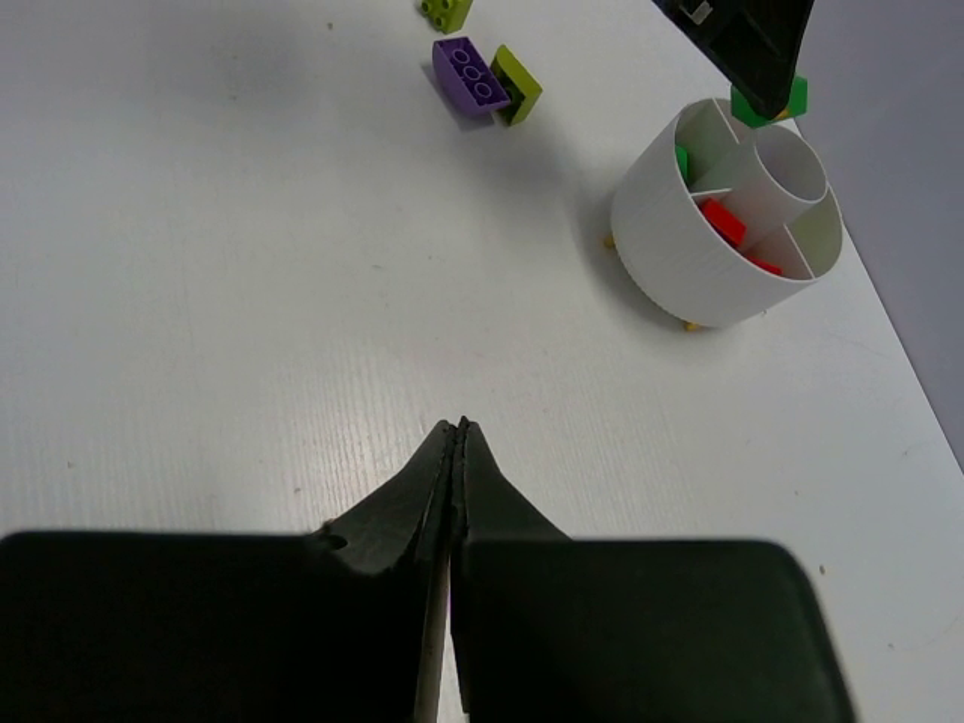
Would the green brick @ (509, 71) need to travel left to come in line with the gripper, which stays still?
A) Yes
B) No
A
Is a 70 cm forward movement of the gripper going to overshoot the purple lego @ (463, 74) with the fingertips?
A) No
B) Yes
B
